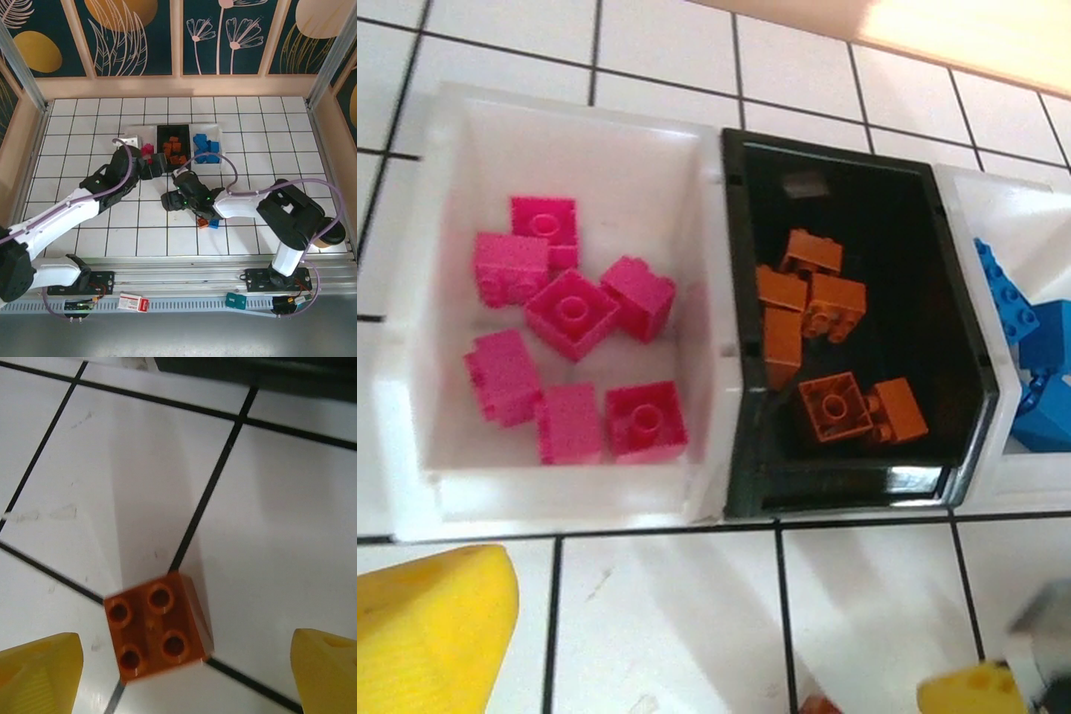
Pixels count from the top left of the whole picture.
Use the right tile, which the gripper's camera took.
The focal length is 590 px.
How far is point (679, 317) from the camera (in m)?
0.304
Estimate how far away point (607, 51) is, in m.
0.396
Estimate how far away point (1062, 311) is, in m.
0.336
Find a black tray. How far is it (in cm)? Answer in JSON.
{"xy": [842, 484], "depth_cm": 26.4}
